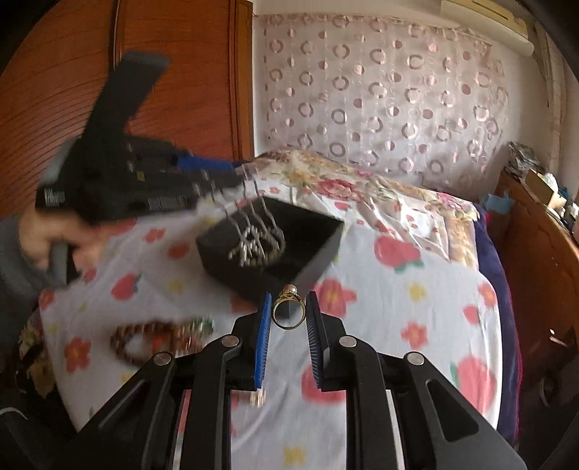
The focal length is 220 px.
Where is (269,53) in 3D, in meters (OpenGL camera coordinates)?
(-0.185, 1.840, -1.561)

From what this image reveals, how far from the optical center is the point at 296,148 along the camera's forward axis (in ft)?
6.870

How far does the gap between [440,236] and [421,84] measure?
1.401m

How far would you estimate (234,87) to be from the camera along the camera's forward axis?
1.043 m

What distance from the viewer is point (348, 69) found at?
55.66 inches

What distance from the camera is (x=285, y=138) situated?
2.085 meters

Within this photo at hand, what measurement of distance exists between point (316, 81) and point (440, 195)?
144.4cm

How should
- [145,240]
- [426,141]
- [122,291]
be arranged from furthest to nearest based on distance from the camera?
[426,141] > [145,240] > [122,291]

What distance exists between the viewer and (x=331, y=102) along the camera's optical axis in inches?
65.97

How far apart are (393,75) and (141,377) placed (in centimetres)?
208.4

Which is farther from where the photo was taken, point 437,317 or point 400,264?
point 400,264

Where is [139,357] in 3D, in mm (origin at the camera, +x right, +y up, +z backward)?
(-156, -119, -172)

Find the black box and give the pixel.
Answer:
(318,250)

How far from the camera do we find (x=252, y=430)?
134 millimetres

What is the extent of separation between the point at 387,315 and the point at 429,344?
0.062 meters

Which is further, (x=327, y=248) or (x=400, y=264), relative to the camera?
(x=400, y=264)

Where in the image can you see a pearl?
(288, 307)

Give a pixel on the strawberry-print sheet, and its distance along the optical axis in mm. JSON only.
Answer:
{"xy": [398, 311], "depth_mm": 228}

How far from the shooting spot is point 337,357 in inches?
2.88

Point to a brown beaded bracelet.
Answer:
(145, 340)

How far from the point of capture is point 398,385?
59 mm
